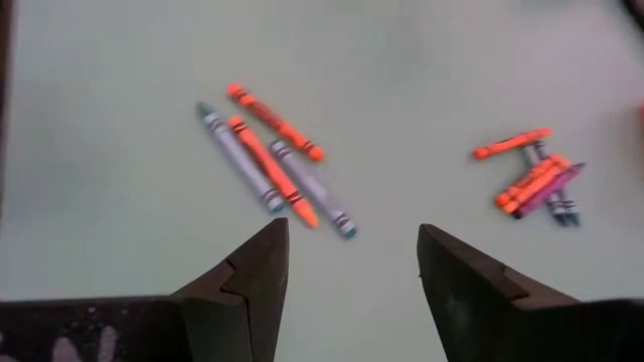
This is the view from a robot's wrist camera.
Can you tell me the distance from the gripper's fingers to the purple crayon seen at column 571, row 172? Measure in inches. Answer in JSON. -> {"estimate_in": 10.7}
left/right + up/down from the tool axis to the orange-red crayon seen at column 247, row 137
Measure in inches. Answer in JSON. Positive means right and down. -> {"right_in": -2.5, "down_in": -0.3}
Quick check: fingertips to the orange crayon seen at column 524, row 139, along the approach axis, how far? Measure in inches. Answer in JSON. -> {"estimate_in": 7.5}
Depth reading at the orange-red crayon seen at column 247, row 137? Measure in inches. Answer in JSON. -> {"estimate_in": 8.4}
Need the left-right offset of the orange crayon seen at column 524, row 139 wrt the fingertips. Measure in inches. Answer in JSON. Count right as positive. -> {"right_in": 6.6}
